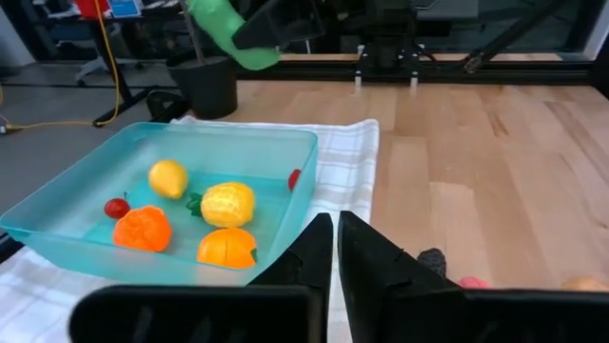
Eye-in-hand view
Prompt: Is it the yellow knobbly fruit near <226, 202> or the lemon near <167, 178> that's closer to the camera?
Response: yellow knobbly fruit

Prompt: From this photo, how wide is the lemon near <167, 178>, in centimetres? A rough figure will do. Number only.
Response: 4

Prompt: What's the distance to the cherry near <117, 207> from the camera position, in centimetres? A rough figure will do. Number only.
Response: 34

